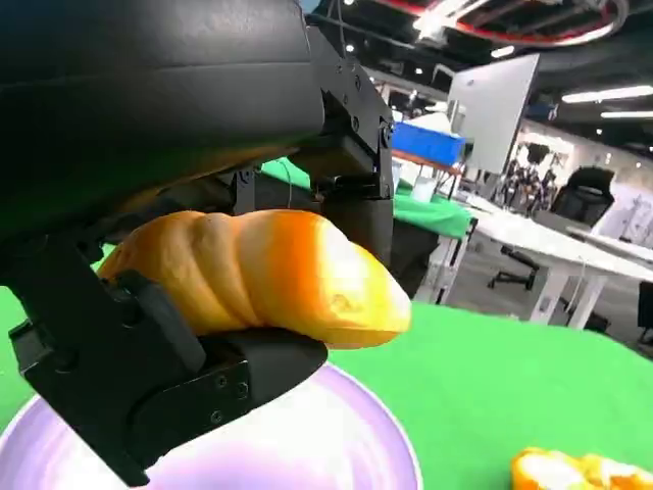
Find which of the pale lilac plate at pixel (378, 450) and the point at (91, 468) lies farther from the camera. the pale lilac plate at pixel (378, 450)
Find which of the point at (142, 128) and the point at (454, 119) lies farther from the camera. the point at (454, 119)
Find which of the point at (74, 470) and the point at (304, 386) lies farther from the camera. the point at (304, 386)
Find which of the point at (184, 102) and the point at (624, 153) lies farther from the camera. the point at (624, 153)
